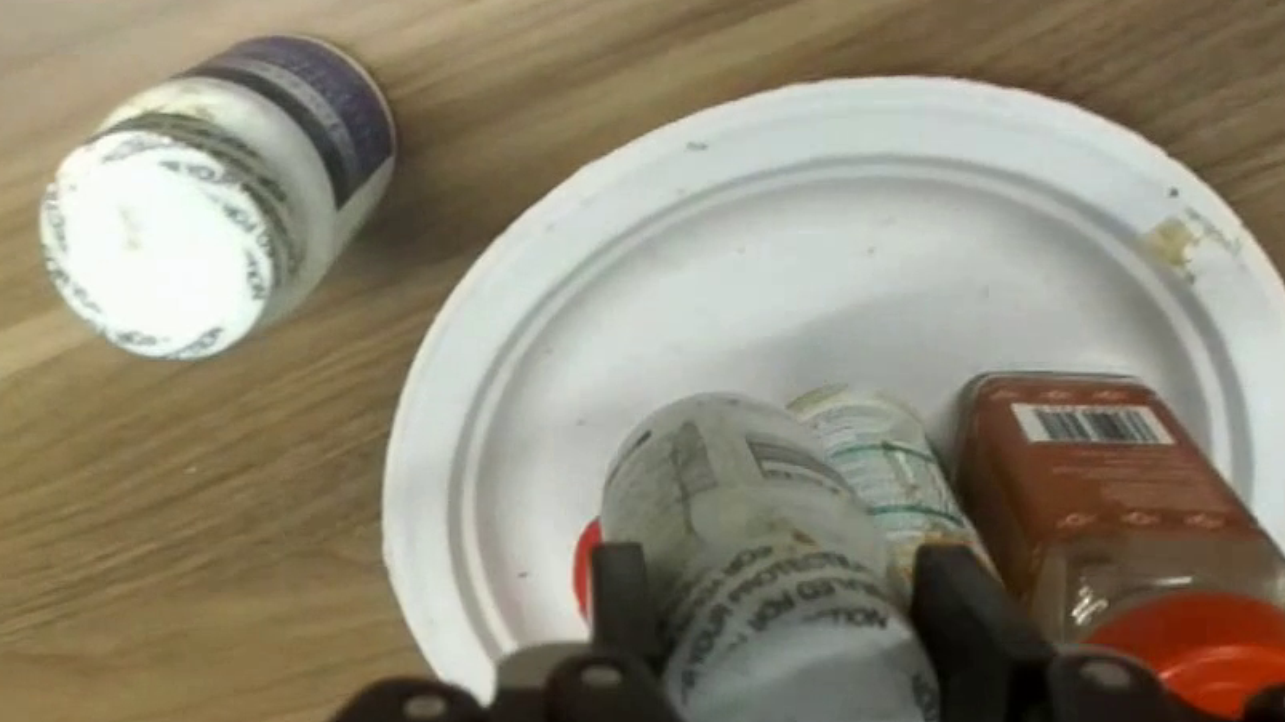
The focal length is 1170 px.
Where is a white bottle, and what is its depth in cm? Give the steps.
Pixel: (207, 205)
Endpoints: (162, 83), (284, 314)
Size in the image = √((284 − 162)² + (314 − 83)²) = 261 px
True size ≈ 4.5 cm
Depth = focal length × true size / size in the image = 1170 × 4.5 / 261 = 20.2 cm
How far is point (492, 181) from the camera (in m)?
0.269
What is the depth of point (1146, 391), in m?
0.265
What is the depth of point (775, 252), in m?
0.269
